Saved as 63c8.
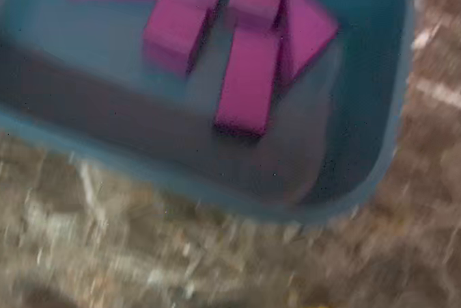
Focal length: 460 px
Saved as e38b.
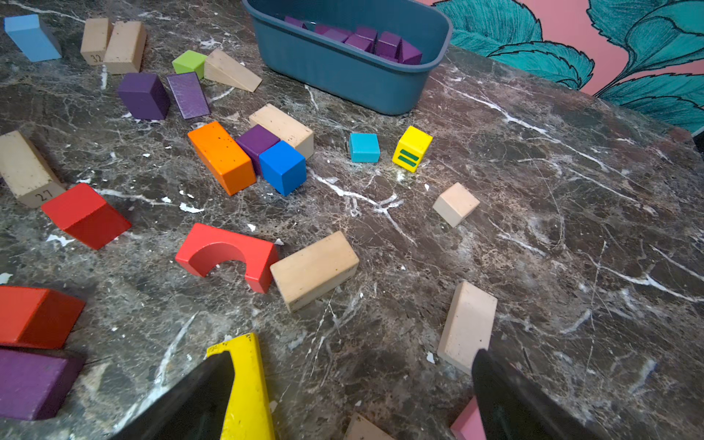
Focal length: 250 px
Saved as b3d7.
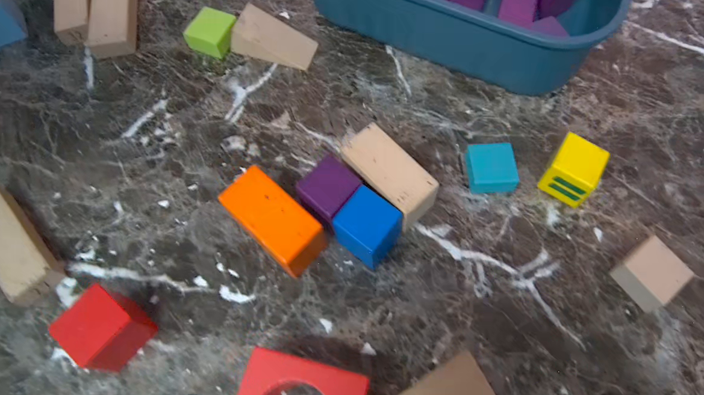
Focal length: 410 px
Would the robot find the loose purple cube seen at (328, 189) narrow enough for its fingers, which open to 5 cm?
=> Yep
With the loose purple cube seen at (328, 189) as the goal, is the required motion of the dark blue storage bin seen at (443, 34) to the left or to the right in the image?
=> Left
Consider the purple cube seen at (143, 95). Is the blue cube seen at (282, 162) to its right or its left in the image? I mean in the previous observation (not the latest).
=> Right
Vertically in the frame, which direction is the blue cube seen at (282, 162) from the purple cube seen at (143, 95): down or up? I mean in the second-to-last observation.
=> Down
